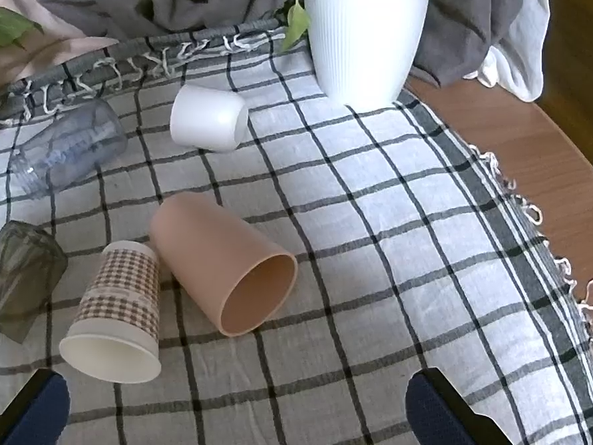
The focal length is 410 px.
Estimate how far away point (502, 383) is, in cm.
26.0
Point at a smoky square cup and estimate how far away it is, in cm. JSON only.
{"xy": [12, 281], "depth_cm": 30.4}
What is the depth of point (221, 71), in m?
0.521
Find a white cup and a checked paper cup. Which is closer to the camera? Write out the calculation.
White cup: at (209, 116), depth ≈ 38.8 cm
Checked paper cup: at (118, 306), depth ≈ 26.9 cm
Depths: 26.9 < 38.8
Closer: checked paper cup
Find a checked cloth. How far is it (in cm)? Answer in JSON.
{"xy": [296, 396], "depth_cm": 28.2}
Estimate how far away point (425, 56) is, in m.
0.462
